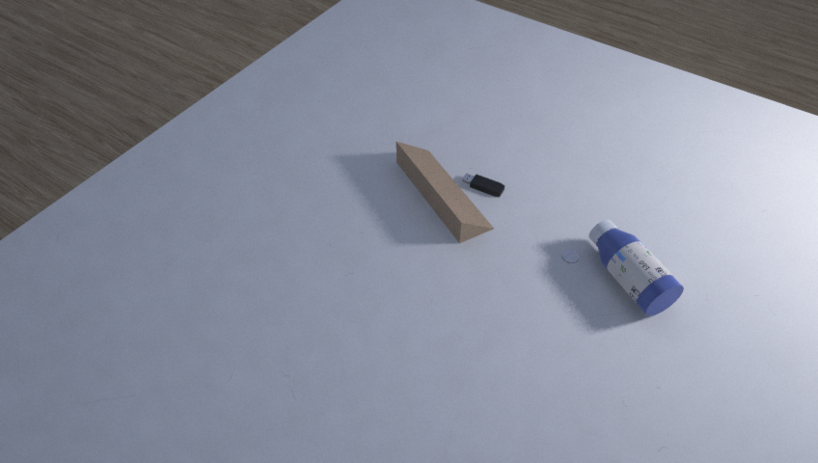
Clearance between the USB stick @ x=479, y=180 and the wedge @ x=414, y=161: 0.7 cm
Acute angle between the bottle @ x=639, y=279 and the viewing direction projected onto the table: 26 degrees
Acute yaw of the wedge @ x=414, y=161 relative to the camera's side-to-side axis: 61 degrees
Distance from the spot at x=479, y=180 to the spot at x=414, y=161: 8.4 cm
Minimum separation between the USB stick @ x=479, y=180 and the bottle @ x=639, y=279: 11.9 cm
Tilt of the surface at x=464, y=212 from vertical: 53 degrees
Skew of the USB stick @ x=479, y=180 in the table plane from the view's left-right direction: 28 degrees
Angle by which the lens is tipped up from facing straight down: 41 degrees
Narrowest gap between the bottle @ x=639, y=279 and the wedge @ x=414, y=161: 10.6 cm
